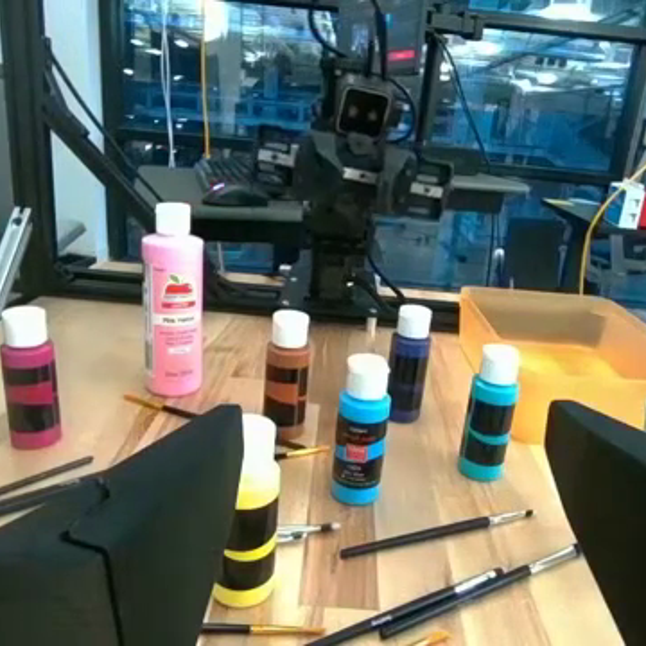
Operator: How long does the small paint bottle seen at (365, 401) measure from end to end? Reply in plain English.
Robot: close to 101mm
Operator: To pick up the tall pink bottle seen at (173, 248), how wide is it across? Reply in plain English.
Robot: Looks like 47mm.
Operator: How far back from the lens is the yellow bottle seen at (244, 584)? Reply in plain English.
Robot: Its depth is about 297mm.
Operator: how big is the tall pink bottle seen at (173, 248) lengthwise
Reply in plain English.
Robot: Maybe 164mm.
